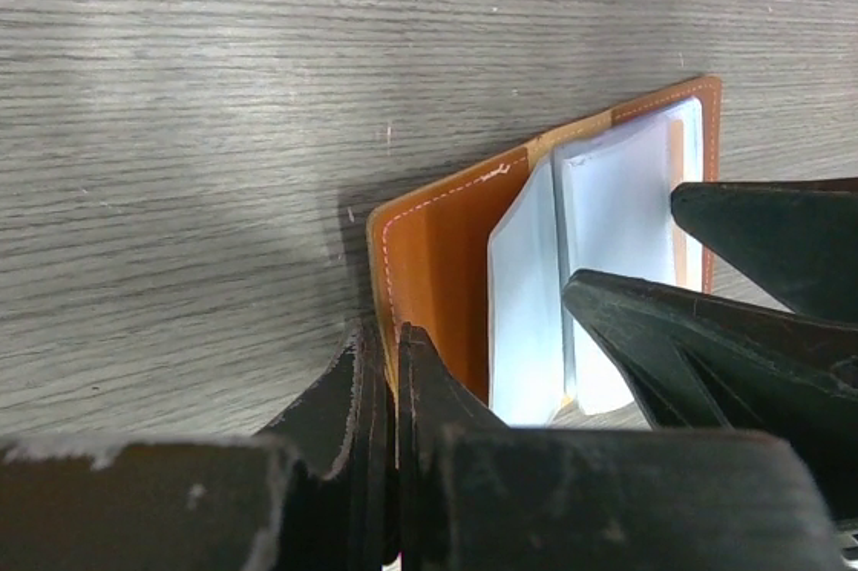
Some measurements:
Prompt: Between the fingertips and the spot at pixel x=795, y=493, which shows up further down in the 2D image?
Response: The spot at pixel x=795, y=493

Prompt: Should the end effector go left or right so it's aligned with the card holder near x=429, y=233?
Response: Right

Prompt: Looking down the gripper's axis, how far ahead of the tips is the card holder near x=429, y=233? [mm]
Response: 29 millimetres

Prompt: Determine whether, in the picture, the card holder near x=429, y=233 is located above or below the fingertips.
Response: Above

